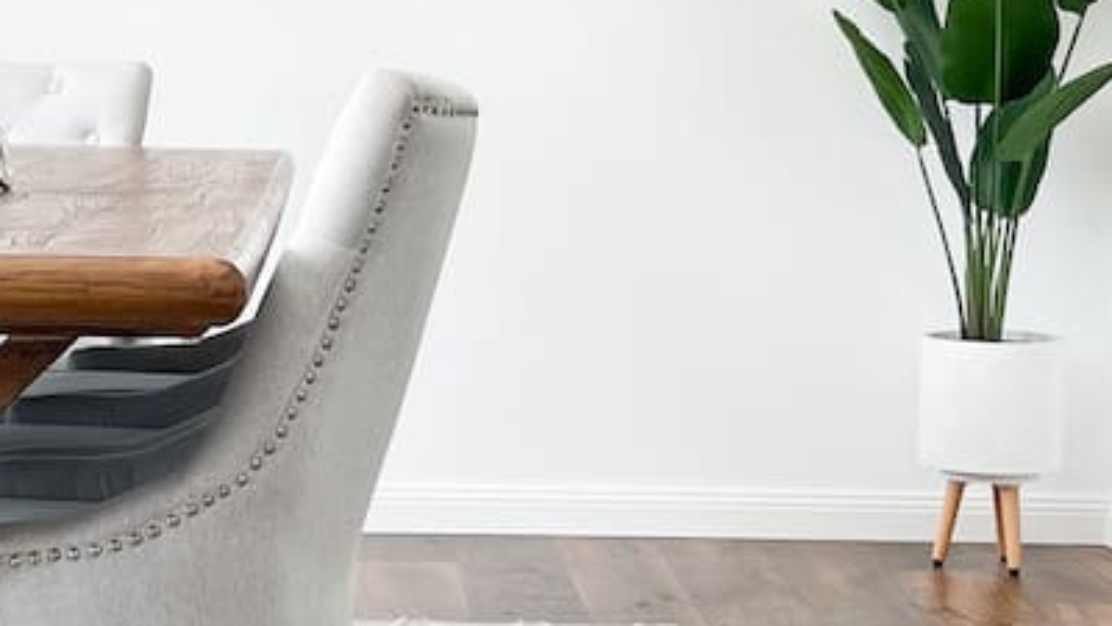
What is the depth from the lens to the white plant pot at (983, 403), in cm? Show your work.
Edges: (1013, 336), (1013, 487)
Physical size parallel to the image plane ~ 26.4 cm
Size in pixels = 487 - 336 = 151 px
Focal length ~ 2930 px
Distance from the camera = focal length * physical size / size in pixels = 2930 * 26.4 / 151 = 512.3 cm
